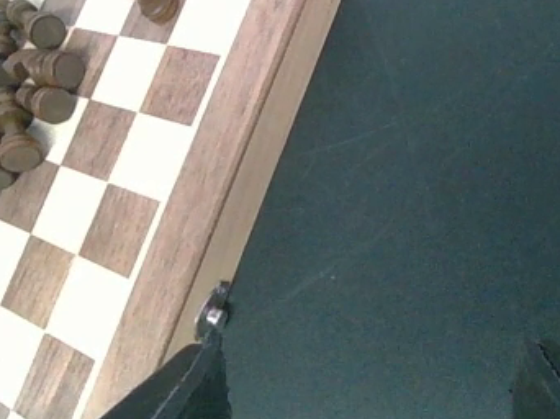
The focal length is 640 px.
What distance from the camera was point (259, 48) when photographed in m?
0.242

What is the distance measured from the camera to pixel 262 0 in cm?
24.7

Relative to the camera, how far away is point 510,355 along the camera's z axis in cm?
19.4

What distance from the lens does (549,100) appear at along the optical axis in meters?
0.205

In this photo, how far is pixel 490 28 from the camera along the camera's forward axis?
0.222 metres

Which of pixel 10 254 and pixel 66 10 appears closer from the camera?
pixel 10 254

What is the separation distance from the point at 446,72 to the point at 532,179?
0.171 ft

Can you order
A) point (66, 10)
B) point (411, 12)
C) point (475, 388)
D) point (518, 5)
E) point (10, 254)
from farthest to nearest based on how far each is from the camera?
point (66, 10), point (10, 254), point (411, 12), point (518, 5), point (475, 388)

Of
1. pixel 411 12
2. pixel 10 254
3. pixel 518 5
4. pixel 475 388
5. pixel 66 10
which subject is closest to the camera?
pixel 475 388

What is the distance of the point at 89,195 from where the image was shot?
0.267m

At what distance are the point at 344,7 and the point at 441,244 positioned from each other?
10.8cm

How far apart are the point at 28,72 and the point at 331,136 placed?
0.451ft

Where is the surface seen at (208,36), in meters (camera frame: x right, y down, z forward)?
(-0.028, -0.069, 0.256)

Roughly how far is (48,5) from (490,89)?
21.5cm

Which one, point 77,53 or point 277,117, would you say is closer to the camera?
point 277,117

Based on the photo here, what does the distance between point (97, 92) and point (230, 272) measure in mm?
99

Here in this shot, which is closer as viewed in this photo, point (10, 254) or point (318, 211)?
point (318, 211)

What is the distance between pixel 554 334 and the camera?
0.621 feet

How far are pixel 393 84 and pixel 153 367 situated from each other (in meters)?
0.133

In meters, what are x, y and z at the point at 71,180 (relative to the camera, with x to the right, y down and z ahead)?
(-0.085, -0.012, 0.274)

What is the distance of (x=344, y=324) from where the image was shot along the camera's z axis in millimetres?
224

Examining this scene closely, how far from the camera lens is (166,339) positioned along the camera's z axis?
23.2cm

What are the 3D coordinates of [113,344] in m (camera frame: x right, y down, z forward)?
(-0.059, 0.048, 0.242)
